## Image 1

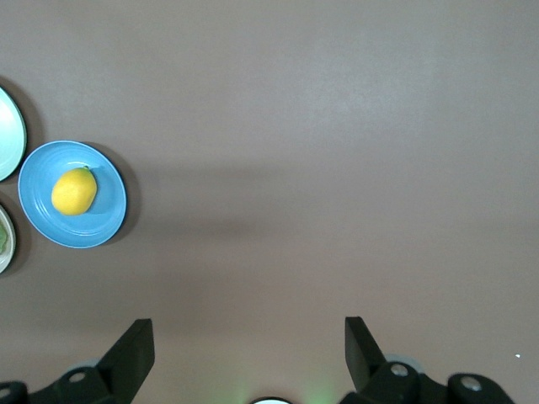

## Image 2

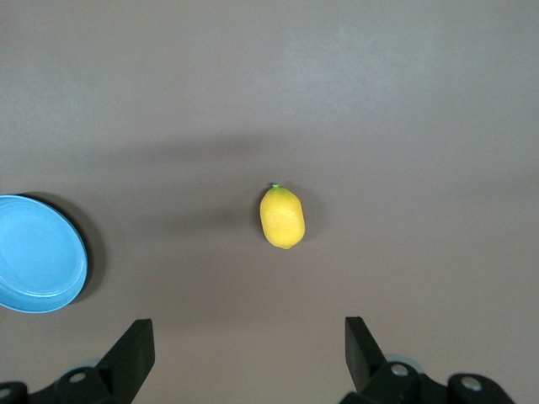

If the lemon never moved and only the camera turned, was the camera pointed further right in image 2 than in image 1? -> No.
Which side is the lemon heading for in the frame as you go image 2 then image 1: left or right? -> Left.
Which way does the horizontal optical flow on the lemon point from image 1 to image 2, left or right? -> Right.
